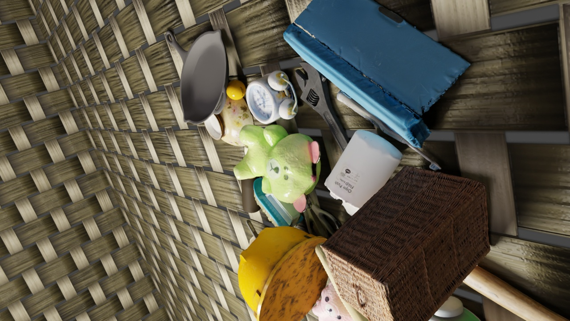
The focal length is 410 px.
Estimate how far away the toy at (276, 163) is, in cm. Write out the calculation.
Edge pixels: (239, 137), (319, 173)
True span parallel to the image plane ~ 16.4 cm
Span in pixels = sqrt((319 - 239)**2 + (173 - 137)**2) = 88 px
Distance = focal length * true span / span in pixels = 410 * 16.4 / 88 = 76.4 cm
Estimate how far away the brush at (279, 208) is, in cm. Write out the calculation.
Edge pixels: (254, 180), (296, 225)
True span parallel to the image plane ~ 13.1 cm
Span in pixels = sqrt((296 - 254)**2 + (225 - 180)**2) = 62 px
Distance = focal length * true span / span in pixels = 410 * 13.1 / 62 = 86.6 cm
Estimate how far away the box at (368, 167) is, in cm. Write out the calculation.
Edge pixels: (389, 142), (345, 209)
True span parallel to the image plane ~ 12.2 cm
Span in pixels = sqrt((389 - 345)**2 + (209 - 142)**2) = 80 px
Distance = focal length * true span / span in pixels = 410 * 12.2 / 80 = 62.5 cm
